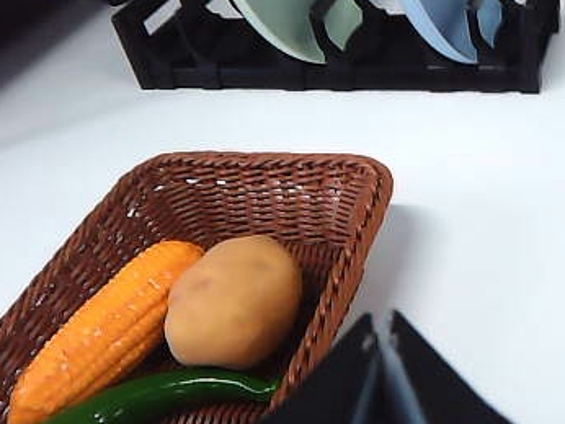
dist point [33, 238] to point [278, 338] in centimeters? Leave out the unit.
=> 28.6
At what distance from the camera does point [106, 415] appear in centimeters? Leave out the unit.
=> 38.5
whats closer to the camera point [351, 261] or point [159, 145]
=> point [351, 261]
What's the as-the-crow-flies distance from point [351, 261] to point [23, 336] in centimeters? Leave out the unit.
=> 18.8
is point [23, 336] further away than 30 cm from cam
=> Yes
I'm wondering how far point [159, 145] is from point [231, 114]. Answer in centimeters. Leave out the unit.
=> 6.9
Find the depth of point [231, 114]. Answer in centimeters. Leave out the unit.
=> 68.3
Of point [33, 238] and point [278, 338], which one is farther from the camera?
=> point [33, 238]
